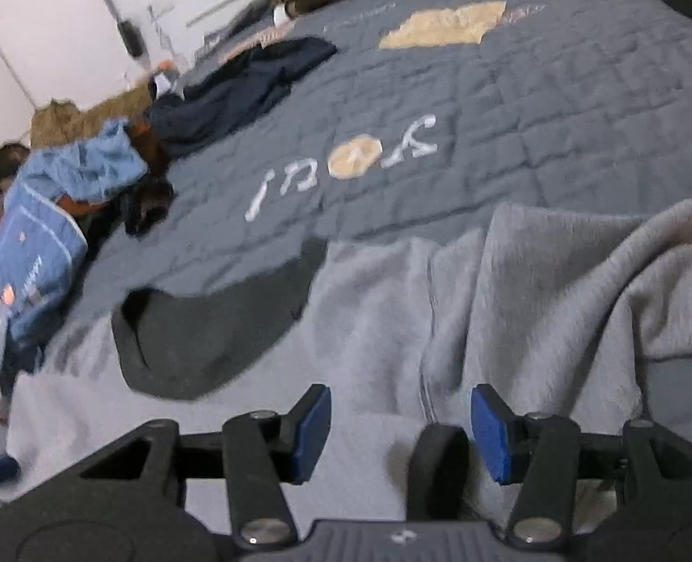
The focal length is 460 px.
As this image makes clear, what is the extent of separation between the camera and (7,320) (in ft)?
1.54

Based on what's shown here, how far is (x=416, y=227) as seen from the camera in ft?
1.10

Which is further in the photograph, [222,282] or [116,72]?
[116,72]

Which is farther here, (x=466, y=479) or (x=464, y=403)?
(x=464, y=403)

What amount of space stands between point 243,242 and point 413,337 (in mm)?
231

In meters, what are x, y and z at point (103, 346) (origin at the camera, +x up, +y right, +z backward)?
(-0.059, -0.229, -0.392)

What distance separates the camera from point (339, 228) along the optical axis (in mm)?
379

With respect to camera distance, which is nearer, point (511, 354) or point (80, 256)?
point (511, 354)

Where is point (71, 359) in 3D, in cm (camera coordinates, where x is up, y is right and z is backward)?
(-7.9, -28.6, -41.7)

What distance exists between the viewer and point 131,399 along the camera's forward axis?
31.2cm

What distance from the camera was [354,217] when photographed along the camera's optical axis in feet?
1.24

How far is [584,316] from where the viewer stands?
0.636 feet

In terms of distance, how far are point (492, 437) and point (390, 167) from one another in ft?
1.10

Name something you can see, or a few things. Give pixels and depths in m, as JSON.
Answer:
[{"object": "sweatshirt", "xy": [469, 316], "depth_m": 0.233}]

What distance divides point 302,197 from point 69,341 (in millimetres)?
290

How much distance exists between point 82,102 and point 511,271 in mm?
2474

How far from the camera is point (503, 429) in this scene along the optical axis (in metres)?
0.09

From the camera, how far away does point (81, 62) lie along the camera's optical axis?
1837mm
